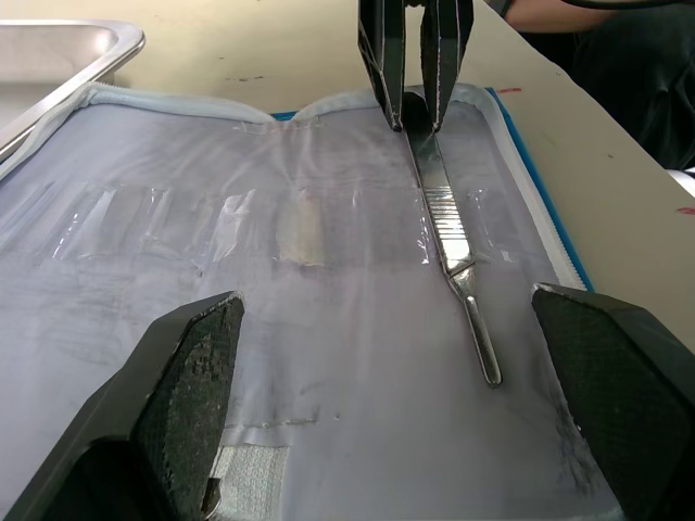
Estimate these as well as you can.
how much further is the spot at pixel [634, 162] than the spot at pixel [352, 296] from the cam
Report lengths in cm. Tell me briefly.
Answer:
Approximately 4.1 cm.
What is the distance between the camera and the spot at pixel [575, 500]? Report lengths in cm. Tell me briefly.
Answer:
About 7.7 cm.
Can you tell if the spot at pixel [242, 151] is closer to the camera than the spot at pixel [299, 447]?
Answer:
No
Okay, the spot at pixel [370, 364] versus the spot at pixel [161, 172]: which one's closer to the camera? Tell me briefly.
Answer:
That would be the spot at pixel [370, 364].
